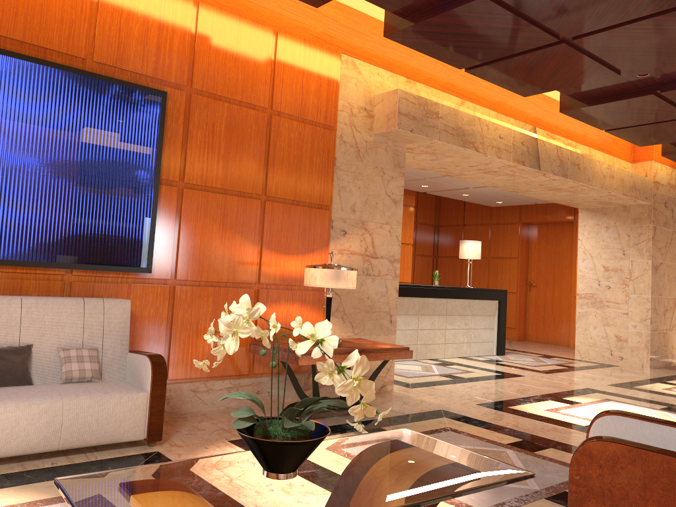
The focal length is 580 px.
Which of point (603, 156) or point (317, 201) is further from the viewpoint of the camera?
point (603, 156)

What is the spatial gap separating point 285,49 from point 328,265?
84.0 inches

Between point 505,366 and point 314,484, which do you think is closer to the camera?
point 314,484

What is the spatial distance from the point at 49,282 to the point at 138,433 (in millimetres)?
1264

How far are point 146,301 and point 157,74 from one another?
1.81 meters

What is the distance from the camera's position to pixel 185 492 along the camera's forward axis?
1.83 m

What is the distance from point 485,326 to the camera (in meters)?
10.0

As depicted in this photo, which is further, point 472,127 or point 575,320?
point 575,320

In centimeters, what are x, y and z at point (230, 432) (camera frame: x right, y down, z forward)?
(-80, 149, 431)

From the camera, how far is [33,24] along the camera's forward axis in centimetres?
412

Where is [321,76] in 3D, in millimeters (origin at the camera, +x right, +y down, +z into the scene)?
(-166, -1516, 5763)

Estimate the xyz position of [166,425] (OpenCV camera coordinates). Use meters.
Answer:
(-1.29, 1.47, 4.40)

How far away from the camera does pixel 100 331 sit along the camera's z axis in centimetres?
406

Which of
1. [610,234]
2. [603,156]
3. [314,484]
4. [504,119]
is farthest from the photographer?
[610,234]

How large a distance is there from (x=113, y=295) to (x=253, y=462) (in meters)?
2.69

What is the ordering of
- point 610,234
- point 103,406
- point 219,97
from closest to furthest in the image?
point 103,406
point 219,97
point 610,234

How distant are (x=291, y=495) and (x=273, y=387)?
361cm

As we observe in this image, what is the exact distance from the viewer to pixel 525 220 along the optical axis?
520 inches

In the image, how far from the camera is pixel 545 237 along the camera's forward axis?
13.2m

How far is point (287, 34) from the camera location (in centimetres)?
552

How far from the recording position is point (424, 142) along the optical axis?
651 cm

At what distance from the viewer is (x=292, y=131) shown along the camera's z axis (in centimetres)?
553

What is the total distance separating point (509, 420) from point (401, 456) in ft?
10.8
